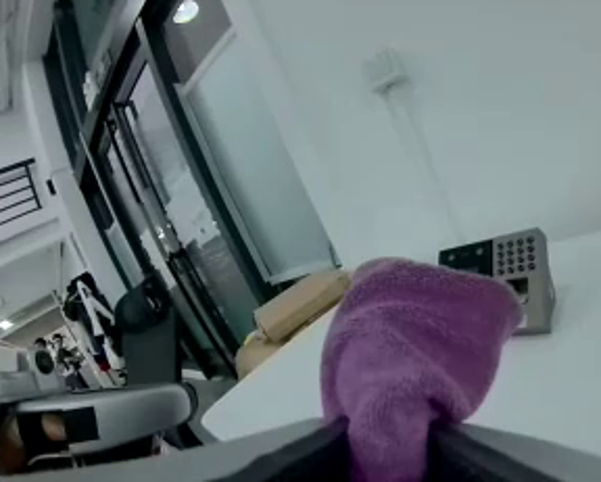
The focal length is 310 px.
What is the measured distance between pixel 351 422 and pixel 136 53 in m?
2.60

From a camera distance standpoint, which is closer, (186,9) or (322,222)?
(322,222)

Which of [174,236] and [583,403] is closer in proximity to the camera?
[583,403]

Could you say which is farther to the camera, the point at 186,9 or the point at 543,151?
the point at 186,9

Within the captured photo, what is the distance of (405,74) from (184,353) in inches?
130.93

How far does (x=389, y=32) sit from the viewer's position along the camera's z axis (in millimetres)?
675

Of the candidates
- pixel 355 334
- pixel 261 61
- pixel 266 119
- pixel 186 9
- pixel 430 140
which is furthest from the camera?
pixel 186 9

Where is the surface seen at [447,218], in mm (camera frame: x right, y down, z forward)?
(361, -63, 725)

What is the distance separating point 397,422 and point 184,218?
2338 millimetres

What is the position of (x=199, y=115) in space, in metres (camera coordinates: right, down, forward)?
(-0.607, -0.727, 1.839)

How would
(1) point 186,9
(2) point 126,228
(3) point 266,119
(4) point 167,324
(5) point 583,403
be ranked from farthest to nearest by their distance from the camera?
(2) point 126,228 > (1) point 186,9 > (3) point 266,119 > (4) point 167,324 > (5) point 583,403

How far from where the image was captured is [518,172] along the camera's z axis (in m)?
0.57

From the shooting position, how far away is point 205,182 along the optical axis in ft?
6.00

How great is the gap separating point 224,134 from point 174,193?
0.73m

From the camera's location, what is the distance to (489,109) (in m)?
0.58

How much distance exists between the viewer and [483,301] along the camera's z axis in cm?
9.9

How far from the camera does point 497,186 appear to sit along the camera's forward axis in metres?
0.62

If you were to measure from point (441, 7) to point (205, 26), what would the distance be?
148.1 cm

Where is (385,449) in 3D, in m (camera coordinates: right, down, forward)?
(0.023, 0.065, 0.083)

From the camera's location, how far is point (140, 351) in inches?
47.60

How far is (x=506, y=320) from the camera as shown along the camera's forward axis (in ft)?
0.32

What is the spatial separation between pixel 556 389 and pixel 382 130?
0.71 m

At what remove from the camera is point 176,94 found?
6.039 feet
